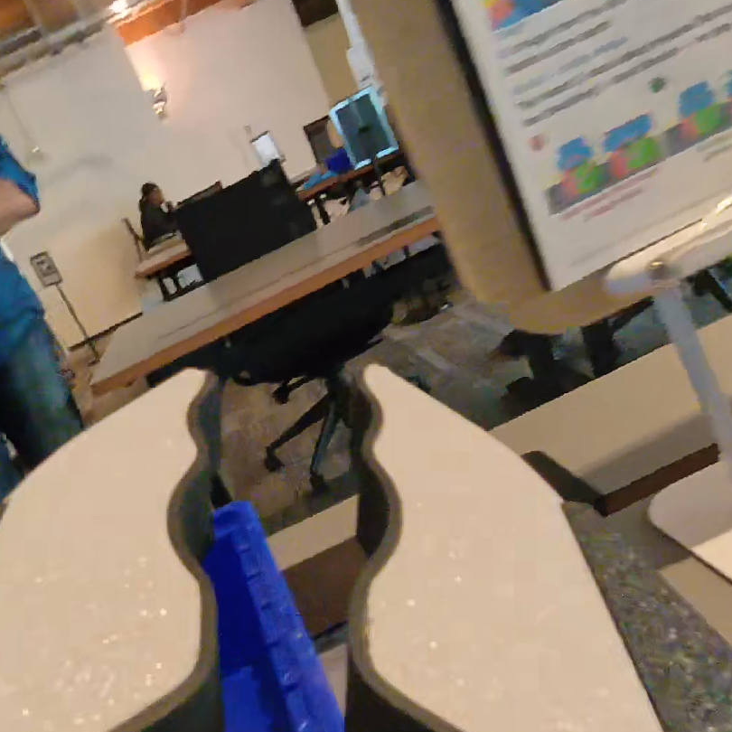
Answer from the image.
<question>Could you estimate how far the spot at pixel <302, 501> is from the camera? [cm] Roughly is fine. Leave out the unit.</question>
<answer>240</answer>
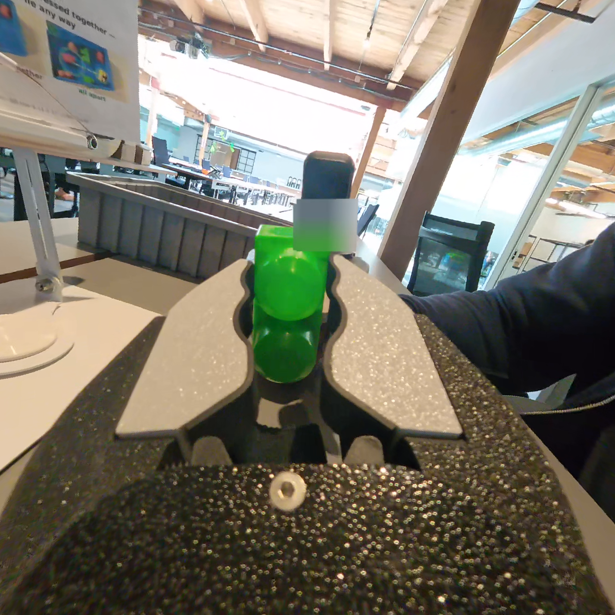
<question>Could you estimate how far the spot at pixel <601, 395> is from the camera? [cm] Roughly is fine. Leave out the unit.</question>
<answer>32</answer>
